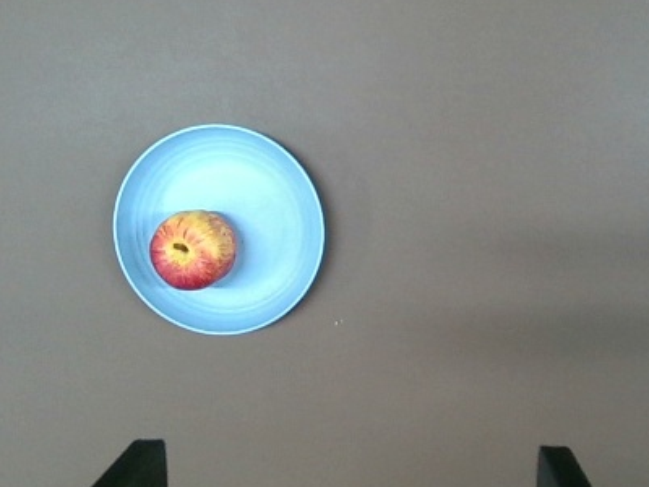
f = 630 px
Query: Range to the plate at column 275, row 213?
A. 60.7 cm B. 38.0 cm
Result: A.
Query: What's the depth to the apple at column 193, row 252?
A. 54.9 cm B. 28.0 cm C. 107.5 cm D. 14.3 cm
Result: A.
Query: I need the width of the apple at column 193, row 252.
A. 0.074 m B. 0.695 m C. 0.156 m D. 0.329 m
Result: A.
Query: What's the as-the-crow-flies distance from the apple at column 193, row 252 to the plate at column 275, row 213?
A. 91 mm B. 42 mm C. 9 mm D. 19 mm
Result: A.
